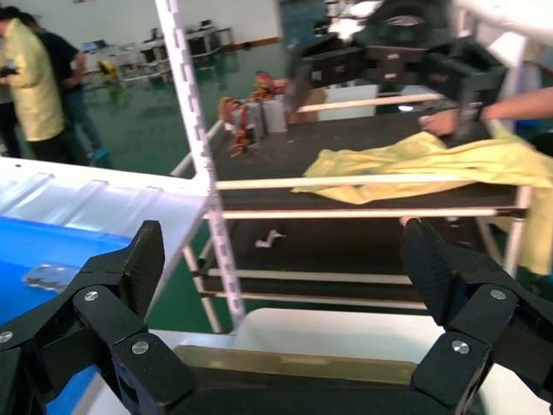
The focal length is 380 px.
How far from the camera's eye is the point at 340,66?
321mm

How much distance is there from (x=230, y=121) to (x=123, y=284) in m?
1.631

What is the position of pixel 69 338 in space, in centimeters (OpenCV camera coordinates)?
(-5.5, 3.5, 9.6)

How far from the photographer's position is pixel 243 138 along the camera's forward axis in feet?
5.307

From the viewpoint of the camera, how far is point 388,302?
52.35 inches

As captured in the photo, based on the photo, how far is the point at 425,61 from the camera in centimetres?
30.2

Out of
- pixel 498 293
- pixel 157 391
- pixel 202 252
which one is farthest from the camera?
pixel 202 252

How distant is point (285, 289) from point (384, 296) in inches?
14.01

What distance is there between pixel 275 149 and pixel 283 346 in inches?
36.85

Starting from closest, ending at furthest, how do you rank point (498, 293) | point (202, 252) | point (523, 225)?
point (498, 293) → point (523, 225) → point (202, 252)

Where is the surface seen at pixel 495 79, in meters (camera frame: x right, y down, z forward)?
(0.146, -0.085, 0.258)

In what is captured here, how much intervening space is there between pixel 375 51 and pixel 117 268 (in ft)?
0.911

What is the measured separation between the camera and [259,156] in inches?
58.24

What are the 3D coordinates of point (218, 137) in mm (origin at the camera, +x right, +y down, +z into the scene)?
(-260, -311, 1656)

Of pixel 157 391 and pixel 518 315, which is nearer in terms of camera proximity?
pixel 157 391

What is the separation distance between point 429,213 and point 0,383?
1.140 m

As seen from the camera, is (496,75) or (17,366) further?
(496,75)

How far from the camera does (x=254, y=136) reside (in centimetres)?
164.0

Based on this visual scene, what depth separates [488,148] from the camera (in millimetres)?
1109

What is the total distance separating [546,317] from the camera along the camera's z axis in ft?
0.327

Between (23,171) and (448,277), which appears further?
(23,171)

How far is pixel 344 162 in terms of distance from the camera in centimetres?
127.1

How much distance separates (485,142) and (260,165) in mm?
732
